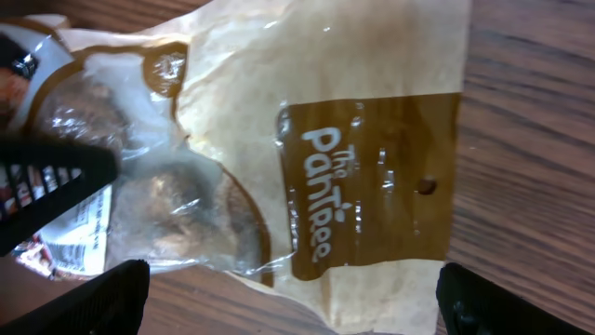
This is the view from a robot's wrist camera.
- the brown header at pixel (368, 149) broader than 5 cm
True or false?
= True
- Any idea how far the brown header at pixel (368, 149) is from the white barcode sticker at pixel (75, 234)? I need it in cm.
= 15.4
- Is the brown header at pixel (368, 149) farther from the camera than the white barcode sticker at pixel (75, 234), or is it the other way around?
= white barcode sticker
